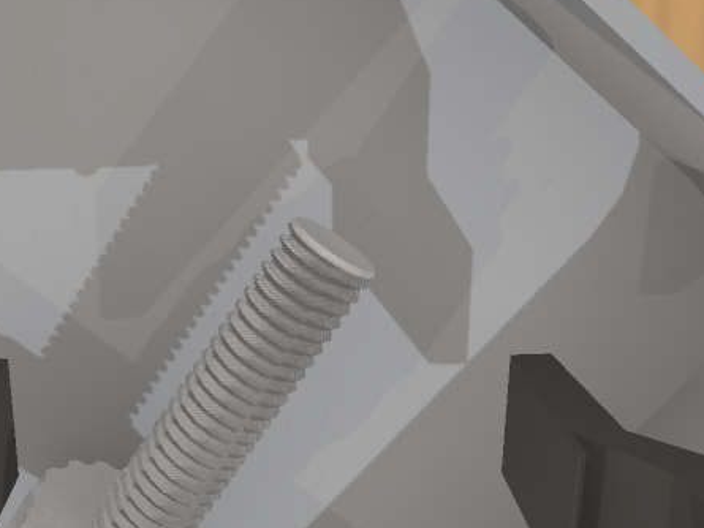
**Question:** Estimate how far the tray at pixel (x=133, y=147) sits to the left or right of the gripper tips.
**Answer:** 2.2 centimeters to the left

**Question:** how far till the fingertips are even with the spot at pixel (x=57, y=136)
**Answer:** 1.5 centimeters

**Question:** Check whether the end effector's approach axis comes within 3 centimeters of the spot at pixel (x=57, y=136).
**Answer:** no

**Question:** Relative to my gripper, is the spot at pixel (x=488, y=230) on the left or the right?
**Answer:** right

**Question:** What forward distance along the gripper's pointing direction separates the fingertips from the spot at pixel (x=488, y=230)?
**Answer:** 1.6 centimeters

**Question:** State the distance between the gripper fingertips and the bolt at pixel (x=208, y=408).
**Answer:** 1.5 centimeters

